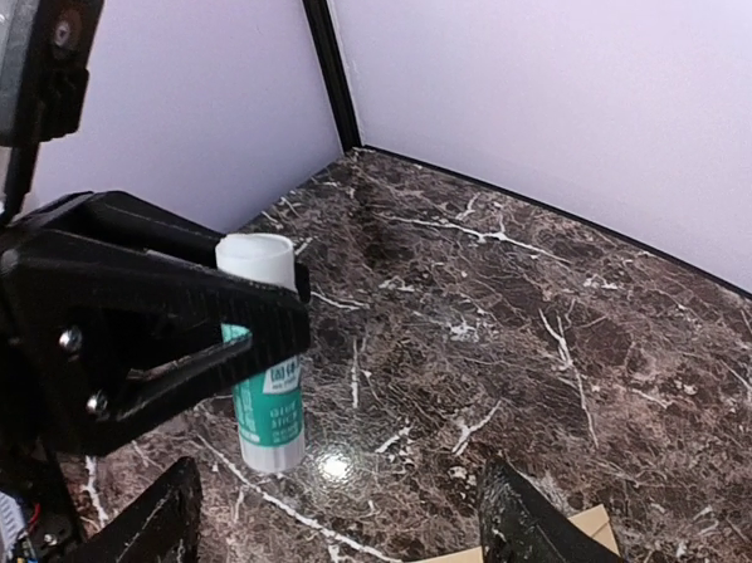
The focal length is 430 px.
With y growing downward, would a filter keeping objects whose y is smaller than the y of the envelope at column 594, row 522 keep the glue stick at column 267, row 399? Yes
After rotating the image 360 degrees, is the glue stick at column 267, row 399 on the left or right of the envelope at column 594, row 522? Left
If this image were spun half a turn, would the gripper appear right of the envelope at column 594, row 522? Yes
